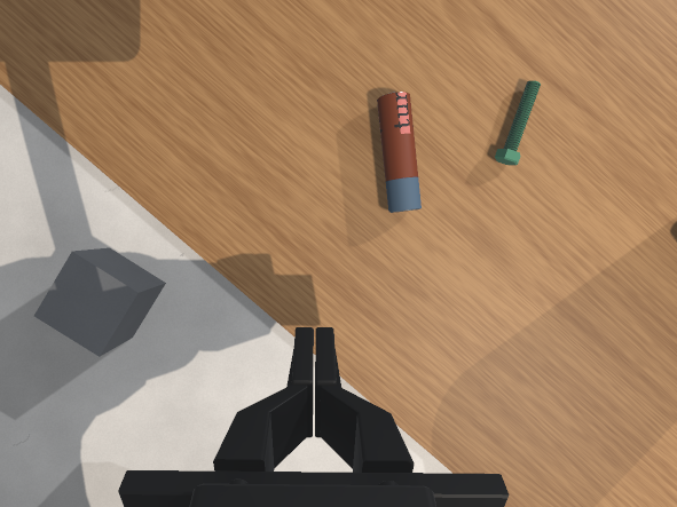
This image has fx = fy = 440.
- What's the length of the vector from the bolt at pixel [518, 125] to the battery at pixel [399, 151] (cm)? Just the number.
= 5.5
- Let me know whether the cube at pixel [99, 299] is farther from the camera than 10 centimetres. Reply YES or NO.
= YES.
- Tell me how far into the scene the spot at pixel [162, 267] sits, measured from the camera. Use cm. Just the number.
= 20.3
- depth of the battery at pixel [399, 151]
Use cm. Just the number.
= 18.7
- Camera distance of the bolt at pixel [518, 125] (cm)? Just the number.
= 19.6
